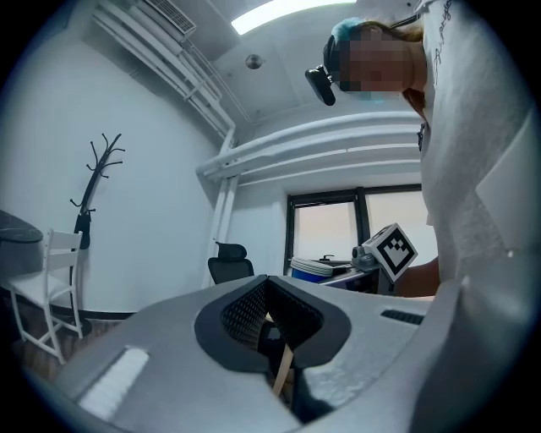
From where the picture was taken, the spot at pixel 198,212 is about 65.2 inches away.
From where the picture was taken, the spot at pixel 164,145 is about 47.1 inches away.
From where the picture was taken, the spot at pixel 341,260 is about 47.9 inches away.
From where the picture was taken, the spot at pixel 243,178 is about 69.0 inches away.
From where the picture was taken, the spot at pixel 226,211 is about 59.1 inches away.
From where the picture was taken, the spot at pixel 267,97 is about 62.2 inches away.
